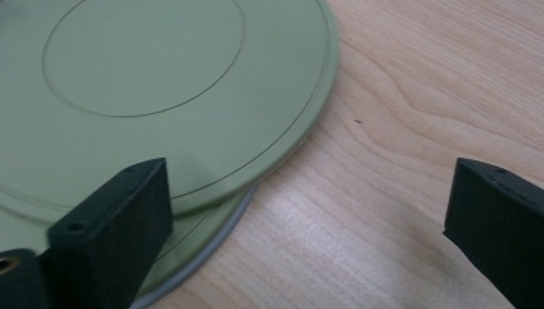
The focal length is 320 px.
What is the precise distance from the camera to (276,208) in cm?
11.6

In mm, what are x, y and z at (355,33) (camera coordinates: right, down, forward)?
(40, -59, 154)

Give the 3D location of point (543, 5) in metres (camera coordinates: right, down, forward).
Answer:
(0.139, -0.076, 0.159)

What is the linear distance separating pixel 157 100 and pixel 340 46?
88mm

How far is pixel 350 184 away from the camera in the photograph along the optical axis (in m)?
0.119

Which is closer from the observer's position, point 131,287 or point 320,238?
point 131,287

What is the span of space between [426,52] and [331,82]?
0.220 ft

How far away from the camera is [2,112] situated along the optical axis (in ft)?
0.358

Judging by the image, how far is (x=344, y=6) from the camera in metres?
0.163

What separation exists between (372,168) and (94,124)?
99 mm

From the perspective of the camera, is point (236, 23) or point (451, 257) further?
point (236, 23)

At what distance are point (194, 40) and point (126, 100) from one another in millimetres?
36

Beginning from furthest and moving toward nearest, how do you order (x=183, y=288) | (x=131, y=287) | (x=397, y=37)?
(x=397, y=37), (x=183, y=288), (x=131, y=287)

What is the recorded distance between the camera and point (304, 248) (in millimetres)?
110

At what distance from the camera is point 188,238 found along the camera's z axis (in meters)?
0.105

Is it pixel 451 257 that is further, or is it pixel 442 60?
pixel 442 60

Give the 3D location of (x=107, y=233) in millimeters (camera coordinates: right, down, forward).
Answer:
(-31, 15, 62)

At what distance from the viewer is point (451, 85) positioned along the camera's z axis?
138 mm

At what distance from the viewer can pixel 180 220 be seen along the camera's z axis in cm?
10.8

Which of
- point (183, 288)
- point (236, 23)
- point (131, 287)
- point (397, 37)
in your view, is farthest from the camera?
point (397, 37)

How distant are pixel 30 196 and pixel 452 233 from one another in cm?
12.0

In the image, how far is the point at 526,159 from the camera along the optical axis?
4.76 inches

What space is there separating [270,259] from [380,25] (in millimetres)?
122
